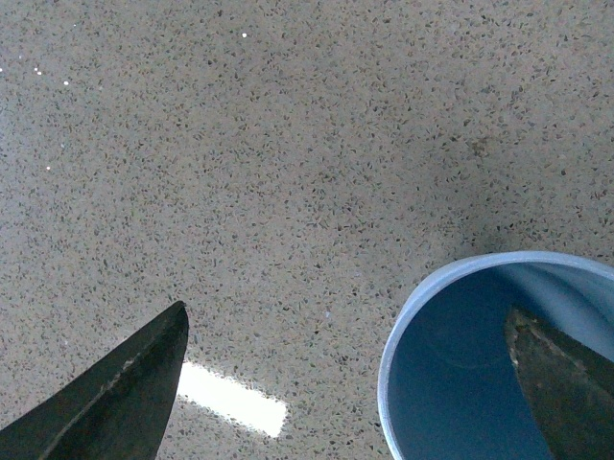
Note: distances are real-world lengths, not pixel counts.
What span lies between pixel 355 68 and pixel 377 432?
0.662 ft

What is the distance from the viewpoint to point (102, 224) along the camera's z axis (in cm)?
24.9

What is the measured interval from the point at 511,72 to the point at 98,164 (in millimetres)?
253

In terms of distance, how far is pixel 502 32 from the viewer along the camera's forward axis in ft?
0.652

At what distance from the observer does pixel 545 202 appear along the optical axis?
0.190 meters

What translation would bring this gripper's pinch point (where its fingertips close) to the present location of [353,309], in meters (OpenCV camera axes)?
(0.017, 0.019, 0.109)

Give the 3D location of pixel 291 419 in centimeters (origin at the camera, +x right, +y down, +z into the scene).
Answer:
(-0.9, 10.5, 21.8)

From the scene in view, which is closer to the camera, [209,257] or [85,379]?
[85,379]

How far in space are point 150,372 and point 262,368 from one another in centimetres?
15.2

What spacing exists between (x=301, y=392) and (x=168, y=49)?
22.6cm

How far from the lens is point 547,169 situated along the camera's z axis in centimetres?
19.0

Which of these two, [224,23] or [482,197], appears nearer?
[482,197]

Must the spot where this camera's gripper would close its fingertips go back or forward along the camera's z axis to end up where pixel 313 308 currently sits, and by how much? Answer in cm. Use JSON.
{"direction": "forward", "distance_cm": 11.4}

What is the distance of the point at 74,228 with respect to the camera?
25.5 centimetres

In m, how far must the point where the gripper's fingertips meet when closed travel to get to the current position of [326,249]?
0.114

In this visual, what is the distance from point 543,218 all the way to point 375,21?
5.50 inches

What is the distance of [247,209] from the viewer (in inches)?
8.90

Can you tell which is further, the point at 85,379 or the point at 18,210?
the point at 18,210

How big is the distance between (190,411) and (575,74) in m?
0.283

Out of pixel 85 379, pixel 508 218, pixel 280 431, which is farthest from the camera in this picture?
pixel 280 431

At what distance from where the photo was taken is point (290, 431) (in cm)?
21.8

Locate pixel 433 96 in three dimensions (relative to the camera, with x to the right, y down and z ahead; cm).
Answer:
(6.8, -7.5, 20.5)

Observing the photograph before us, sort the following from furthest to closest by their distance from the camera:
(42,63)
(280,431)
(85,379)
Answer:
(42,63) > (280,431) > (85,379)

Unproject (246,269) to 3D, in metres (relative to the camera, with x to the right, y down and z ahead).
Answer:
(-0.036, 0.020, 0.225)

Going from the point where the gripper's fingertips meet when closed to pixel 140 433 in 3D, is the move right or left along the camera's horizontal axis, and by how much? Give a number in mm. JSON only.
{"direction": "left", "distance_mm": 43}

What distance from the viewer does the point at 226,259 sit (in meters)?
0.228

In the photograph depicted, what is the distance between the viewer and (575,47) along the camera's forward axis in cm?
19.0
